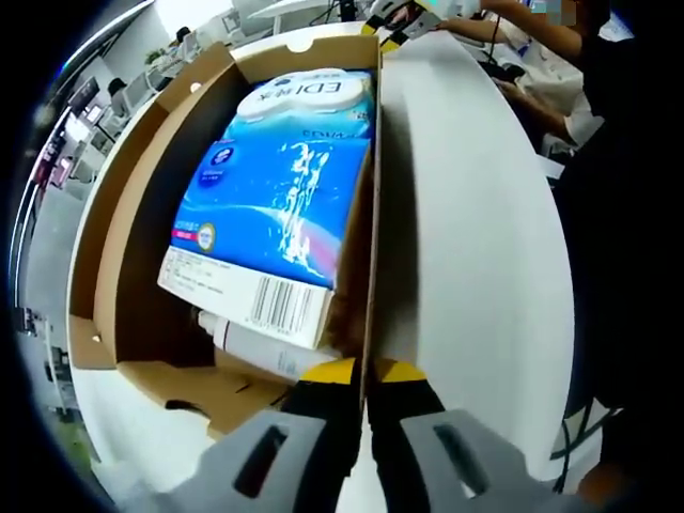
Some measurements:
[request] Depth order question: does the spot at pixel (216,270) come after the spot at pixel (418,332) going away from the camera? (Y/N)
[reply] N
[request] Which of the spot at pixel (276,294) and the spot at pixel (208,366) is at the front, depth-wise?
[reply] The spot at pixel (276,294)
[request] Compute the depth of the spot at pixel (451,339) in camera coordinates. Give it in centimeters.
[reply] Approximately 15.0 cm
